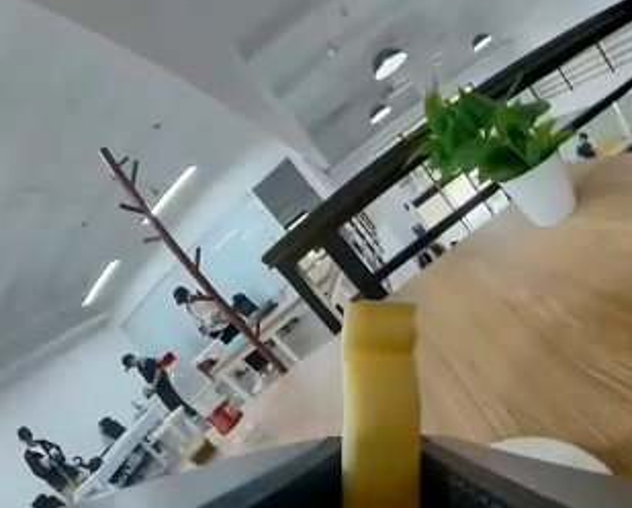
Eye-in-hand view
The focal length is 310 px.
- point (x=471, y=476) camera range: 6 cm
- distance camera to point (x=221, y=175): 600 cm
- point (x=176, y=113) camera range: 451 cm
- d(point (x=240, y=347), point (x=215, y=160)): 505 cm
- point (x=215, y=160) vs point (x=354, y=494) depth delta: 598 cm
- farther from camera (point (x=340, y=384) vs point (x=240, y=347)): point (x=240, y=347)
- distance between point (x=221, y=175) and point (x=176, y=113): 163 cm
